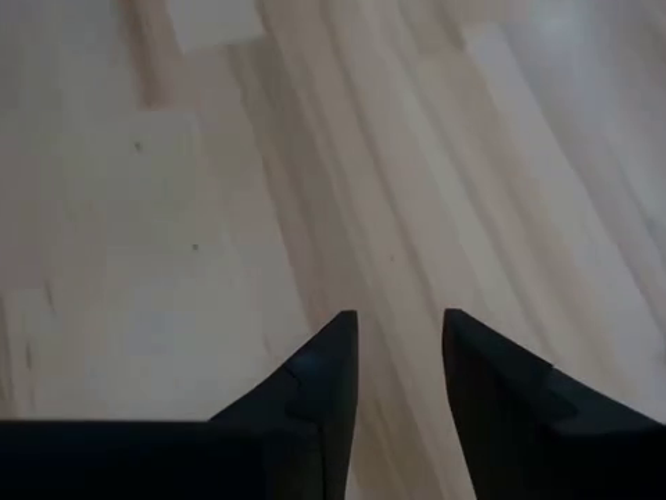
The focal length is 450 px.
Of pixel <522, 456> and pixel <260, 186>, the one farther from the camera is pixel <260, 186>.
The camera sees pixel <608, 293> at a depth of 7.6 inches.
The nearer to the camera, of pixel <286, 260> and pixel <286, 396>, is pixel <286, 396>.
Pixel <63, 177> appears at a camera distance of 7.5 inches.
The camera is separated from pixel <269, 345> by 7.0 inches.
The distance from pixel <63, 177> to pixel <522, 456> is 7.8 inches.
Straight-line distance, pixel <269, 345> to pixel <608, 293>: 5.8 inches.
